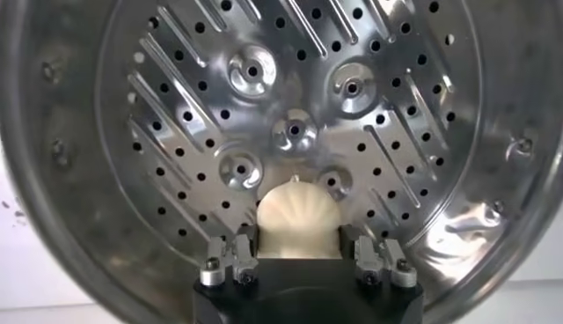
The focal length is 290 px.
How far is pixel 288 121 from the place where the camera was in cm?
21.2

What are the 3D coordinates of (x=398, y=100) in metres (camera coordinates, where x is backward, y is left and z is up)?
(-0.211, -0.083, 0.046)

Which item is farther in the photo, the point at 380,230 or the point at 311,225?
the point at 380,230

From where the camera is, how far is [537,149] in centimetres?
17.1

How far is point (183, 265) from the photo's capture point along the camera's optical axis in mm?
228

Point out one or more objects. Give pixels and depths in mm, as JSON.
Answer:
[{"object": "bun", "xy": [298, 224], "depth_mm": 216}]

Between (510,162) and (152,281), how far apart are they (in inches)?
9.96

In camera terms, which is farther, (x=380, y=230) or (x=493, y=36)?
(x=380, y=230)

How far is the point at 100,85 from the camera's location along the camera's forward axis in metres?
0.194

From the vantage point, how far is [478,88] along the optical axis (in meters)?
0.207

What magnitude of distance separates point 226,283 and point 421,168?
0.172 m

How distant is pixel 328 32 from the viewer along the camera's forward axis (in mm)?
195

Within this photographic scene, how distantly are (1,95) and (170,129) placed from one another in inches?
3.60

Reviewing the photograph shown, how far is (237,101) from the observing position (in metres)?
0.206

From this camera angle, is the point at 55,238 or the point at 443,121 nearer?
the point at 55,238

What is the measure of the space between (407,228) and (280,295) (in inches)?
6.00

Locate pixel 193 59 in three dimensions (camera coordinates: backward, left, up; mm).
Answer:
(-197, 63, 71)

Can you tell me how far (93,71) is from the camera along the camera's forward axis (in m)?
0.188
